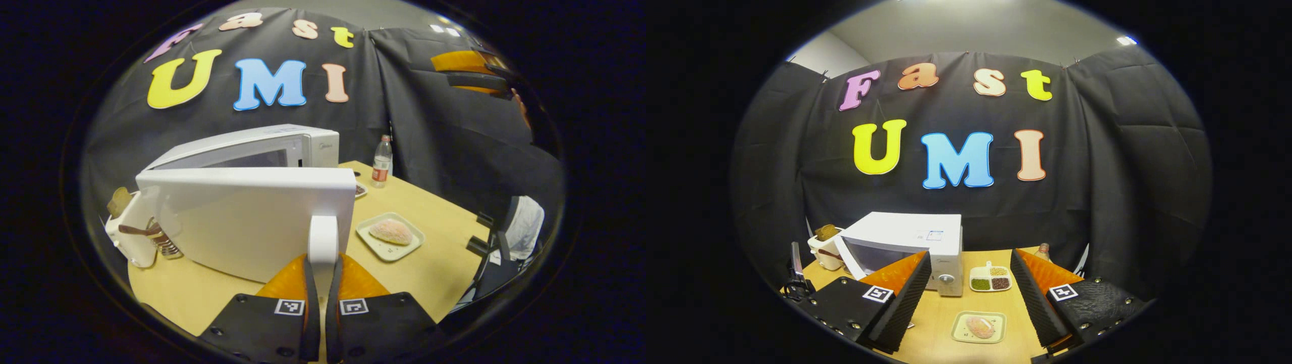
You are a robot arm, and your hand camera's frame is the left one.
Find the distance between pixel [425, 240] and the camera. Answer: 35.9 cm.
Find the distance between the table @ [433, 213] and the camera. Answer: 47.1 cm.
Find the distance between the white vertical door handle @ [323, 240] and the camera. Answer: 11.8 cm.
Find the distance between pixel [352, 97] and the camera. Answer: 83.6 cm.
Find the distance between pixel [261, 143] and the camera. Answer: 27.8 cm.
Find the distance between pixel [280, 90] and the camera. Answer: 60.2 cm.
